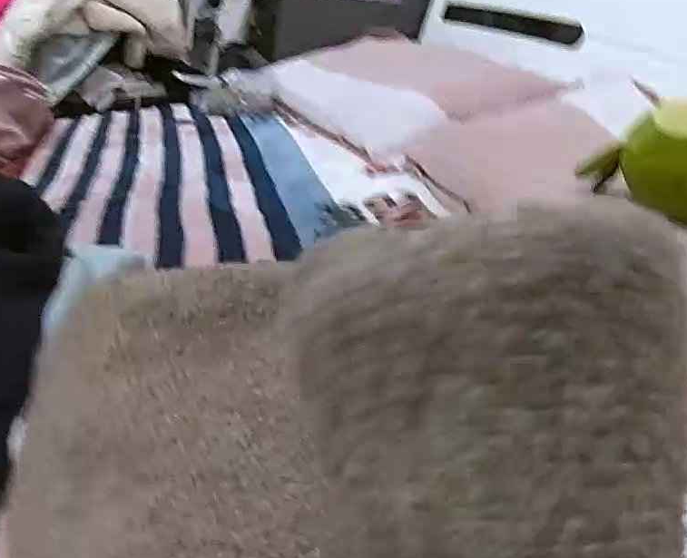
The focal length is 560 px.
The surface at x=114, y=23 farther than the surface at x=297, y=120 by? Round it. Spell it out. forty-one centimetres
Depth to the surface at x=532, y=420, please. Round it. Spell it out. six centimetres
Measure how much further back the surface at x=105, y=223 is relative to the surface at x=485, y=542. Round it. Spell it out. fifty-eight centimetres
Camera-to-surface at x=564, y=234 range? Round it. Spell it out. seven centimetres
Please determine how far apart the surface at x=105, y=223 and the surface at x=485, y=542 are. Round it. Spell it out. sixty-seven centimetres
Based on this photo, what's the distance between the surface at x=114, y=23 and the surface at x=564, y=234? Round it. Spell it out. one hundred eighty-four centimetres
the depth at the surface at x=220, y=34? Round it. Spell it out. one hundred eighty centimetres
Estimate the distance that separates the surface at x=220, y=34 and the surface at x=532, y=420. Round it. Spell it out. two hundred centimetres
